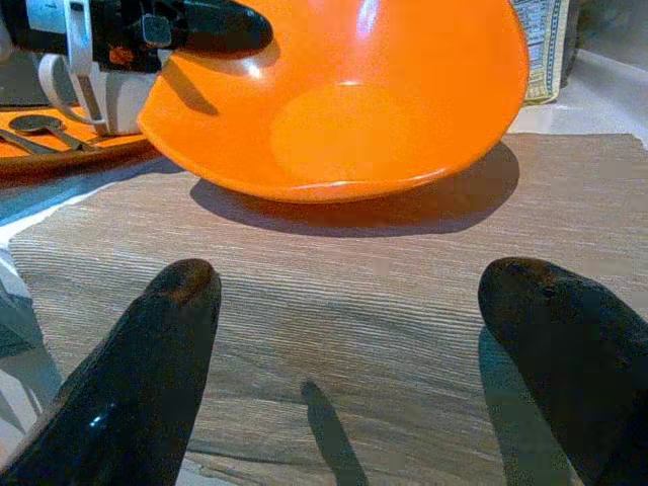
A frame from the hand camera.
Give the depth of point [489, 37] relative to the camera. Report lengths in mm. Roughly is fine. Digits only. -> 201
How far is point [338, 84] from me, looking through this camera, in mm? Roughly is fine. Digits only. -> 260
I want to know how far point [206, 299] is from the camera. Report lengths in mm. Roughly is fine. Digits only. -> 89
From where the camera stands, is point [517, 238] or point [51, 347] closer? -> point [517, 238]
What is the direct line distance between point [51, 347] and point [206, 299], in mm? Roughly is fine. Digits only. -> 161
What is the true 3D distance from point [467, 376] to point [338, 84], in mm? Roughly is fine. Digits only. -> 193
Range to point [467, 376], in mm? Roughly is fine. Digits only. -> 136
